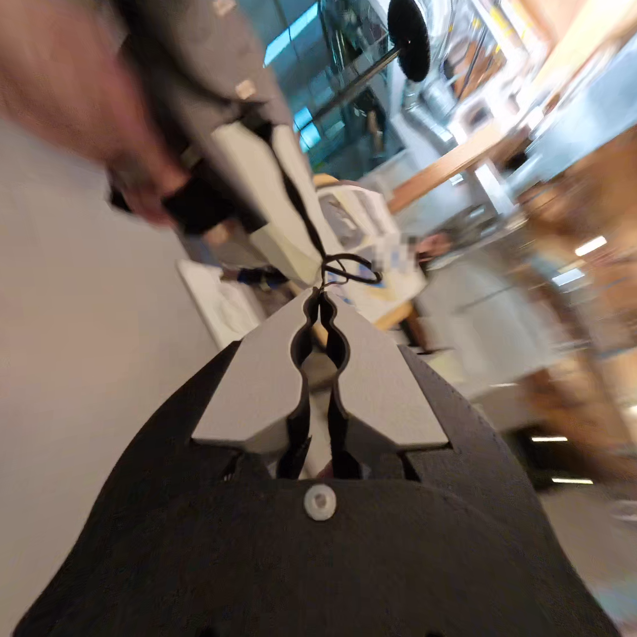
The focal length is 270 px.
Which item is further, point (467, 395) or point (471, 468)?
point (467, 395)

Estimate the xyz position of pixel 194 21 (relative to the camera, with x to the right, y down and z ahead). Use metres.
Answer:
(-0.048, -0.115, 0.103)

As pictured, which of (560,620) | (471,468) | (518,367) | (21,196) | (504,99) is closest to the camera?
(560,620)

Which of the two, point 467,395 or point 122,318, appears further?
point 467,395

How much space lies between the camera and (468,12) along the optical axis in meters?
2.50

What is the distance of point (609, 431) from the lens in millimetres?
3733

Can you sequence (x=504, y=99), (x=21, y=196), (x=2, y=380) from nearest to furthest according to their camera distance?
1. (x=2, y=380)
2. (x=21, y=196)
3. (x=504, y=99)

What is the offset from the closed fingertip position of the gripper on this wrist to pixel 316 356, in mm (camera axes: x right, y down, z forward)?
(-33, 512, 3313)

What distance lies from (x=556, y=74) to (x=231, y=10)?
99.73 inches

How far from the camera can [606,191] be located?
2.27m

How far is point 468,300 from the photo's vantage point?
14.122 ft

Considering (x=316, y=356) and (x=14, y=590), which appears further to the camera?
(x=316, y=356)

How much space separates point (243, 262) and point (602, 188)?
343.4 cm

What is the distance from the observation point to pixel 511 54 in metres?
2.08

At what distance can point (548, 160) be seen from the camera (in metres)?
2.01

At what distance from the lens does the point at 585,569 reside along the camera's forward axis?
4.44m

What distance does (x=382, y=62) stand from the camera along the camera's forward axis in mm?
1520

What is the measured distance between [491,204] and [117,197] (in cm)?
332.5

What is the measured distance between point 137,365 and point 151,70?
28.5 centimetres

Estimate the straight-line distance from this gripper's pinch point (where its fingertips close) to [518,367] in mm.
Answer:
5218

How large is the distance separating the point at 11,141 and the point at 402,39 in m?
1.99

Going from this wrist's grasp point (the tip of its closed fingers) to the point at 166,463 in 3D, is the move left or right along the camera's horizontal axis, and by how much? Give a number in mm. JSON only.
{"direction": "left", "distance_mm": 34}

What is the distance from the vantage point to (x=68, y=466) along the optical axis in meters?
0.20

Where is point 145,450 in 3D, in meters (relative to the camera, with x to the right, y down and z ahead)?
(-0.040, 0.030, 0.062)

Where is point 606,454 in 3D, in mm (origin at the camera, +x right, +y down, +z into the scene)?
(4275, 2018, 3969)

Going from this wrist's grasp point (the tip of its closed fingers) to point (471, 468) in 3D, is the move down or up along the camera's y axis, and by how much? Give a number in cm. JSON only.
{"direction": "down", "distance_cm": 4.8}

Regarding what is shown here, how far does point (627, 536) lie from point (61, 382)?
7.75 metres
